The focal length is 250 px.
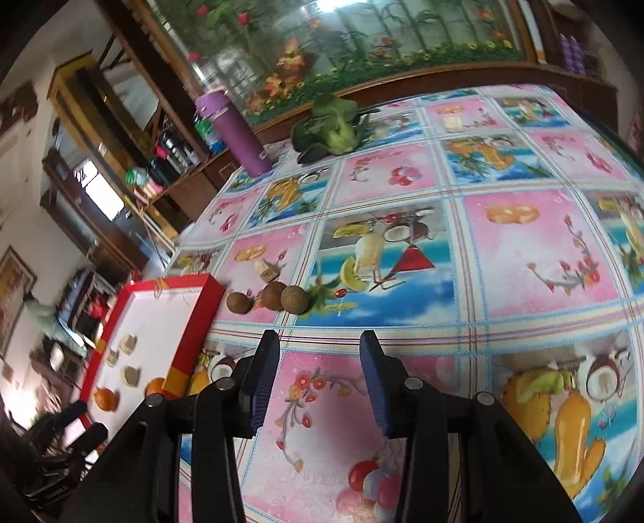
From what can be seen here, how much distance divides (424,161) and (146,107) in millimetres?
5464

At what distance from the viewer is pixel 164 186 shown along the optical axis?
143.7 cm

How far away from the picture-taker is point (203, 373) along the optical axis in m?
0.21

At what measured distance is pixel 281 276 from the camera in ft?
0.81

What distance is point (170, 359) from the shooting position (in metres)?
0.23

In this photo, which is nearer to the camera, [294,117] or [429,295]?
[429,295]

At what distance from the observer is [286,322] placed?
0.673ft

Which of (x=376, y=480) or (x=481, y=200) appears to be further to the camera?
(x=481, y=200)

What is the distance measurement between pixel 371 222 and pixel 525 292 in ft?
0.51

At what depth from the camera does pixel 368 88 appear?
0.92m

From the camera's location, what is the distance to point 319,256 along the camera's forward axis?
0.24 m

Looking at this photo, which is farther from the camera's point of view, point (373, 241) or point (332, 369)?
point (373, 241)

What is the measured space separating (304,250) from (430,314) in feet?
0.48

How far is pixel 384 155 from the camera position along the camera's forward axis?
1.042 feet

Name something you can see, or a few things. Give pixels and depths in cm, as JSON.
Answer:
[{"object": "patterned tablecloth", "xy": [523, 258], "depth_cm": 13.8}, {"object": "beige block", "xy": [267, 268], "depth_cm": 23.6}, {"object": "tray", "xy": [189, 334], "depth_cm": 21.8}]

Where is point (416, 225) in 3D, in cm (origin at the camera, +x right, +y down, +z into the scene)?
(8.7, -4.2, 20.7)

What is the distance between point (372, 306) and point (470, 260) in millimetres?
83

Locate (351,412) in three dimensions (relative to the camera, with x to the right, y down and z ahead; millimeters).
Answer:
(20, 86, 134)
